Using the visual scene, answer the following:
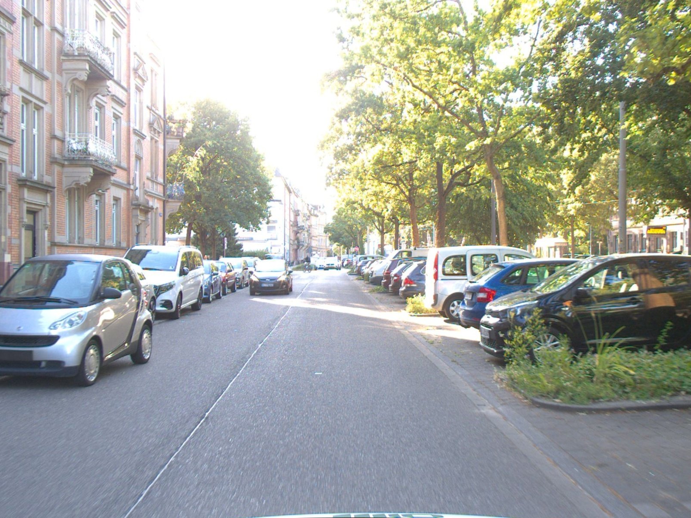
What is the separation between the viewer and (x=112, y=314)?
917cm

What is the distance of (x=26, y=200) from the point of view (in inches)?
876

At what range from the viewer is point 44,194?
23.9 metres

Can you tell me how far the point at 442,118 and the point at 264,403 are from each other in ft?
59.7

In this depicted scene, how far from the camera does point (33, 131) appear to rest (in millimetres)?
23299

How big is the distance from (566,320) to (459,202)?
41.3 metres

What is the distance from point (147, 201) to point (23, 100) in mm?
13796

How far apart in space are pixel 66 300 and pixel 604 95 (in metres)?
16.1

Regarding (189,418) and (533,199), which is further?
(533,199)

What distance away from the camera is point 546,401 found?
715 centimetres

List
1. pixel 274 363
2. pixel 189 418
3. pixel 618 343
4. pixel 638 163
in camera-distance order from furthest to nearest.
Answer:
1. pixel 638 163
2. pixel 274 363
3. pixel 618 343
4. pixel 189 418

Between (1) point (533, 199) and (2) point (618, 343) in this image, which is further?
(1) point (533, 199)

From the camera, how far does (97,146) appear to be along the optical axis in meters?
25.9

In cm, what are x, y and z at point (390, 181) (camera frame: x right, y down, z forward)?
(284, -466, 4367)

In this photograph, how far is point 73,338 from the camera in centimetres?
833

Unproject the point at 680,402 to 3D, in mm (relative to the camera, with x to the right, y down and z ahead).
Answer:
(3309, 1346, 6866)

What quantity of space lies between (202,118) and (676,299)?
52.5m

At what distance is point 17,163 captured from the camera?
21.9 m

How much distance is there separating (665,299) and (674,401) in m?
2.98

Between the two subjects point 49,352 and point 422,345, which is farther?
point 422,345

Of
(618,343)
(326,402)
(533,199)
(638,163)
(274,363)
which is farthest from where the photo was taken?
(533,199)

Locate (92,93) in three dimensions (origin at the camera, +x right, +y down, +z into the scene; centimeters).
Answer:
(-1010, -628, 2786)

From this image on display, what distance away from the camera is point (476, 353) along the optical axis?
11.2 meters
